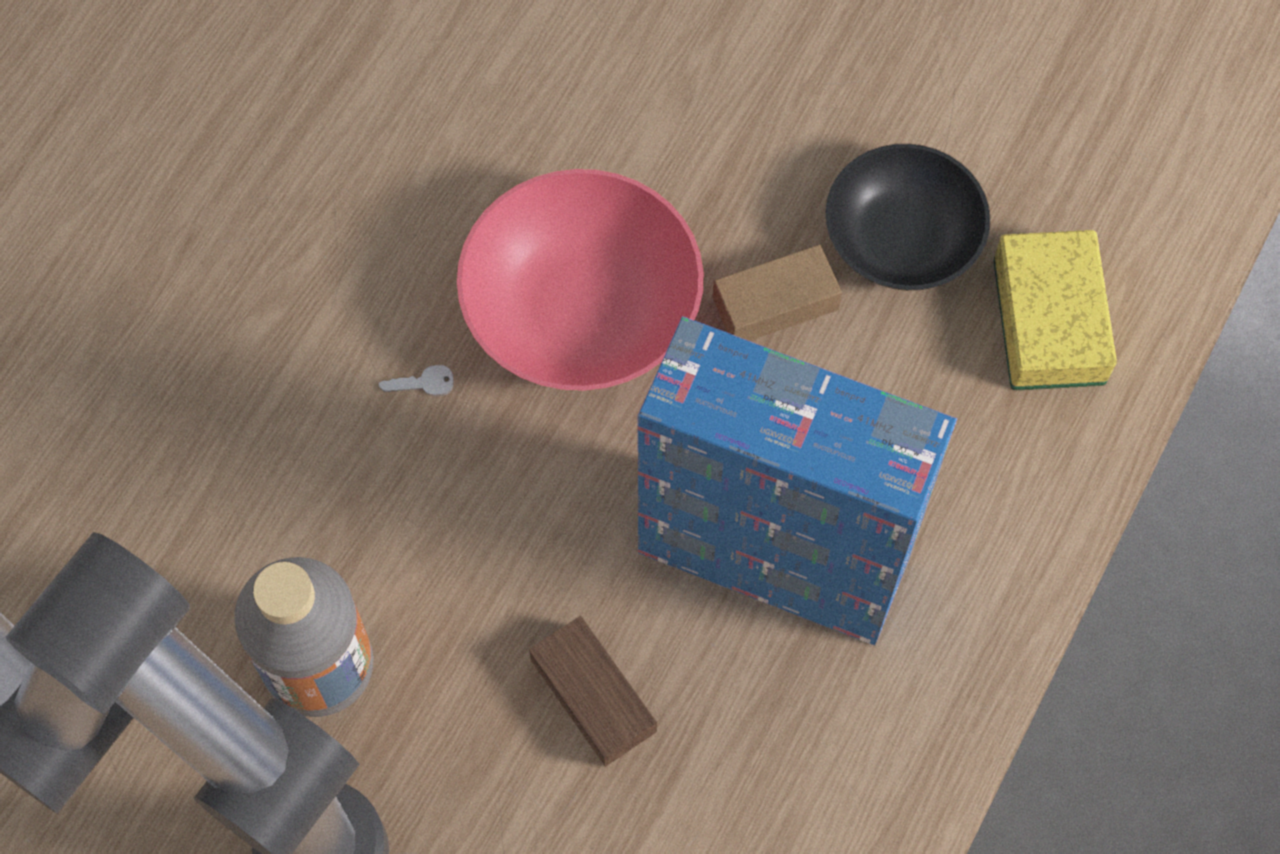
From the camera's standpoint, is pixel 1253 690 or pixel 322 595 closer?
pixel 322 595

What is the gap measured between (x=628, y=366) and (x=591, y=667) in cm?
19.0

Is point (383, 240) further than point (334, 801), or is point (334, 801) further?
point (383, 240)

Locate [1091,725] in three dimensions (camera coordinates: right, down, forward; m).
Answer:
(0.405, 0.268, 1.983)

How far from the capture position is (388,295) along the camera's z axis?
1.369 meters

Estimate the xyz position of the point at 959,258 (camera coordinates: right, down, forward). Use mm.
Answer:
(197, -104, 1364)

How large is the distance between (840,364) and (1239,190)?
0.928 feet

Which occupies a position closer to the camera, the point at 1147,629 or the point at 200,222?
the point at 200,222

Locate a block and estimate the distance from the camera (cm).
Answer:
(593, 691), 124.9 cm

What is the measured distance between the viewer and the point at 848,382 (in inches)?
43.91

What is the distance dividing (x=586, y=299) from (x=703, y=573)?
193mm

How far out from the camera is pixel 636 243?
136.9 cm

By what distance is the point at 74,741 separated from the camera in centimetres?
103.0

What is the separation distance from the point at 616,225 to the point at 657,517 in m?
0.223

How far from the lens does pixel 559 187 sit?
1360mm

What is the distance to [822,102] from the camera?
142.2 cm

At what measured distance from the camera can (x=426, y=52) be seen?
143.6cm

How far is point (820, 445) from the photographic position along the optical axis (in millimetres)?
1102

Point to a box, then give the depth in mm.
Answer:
[777,294], 1341 mm
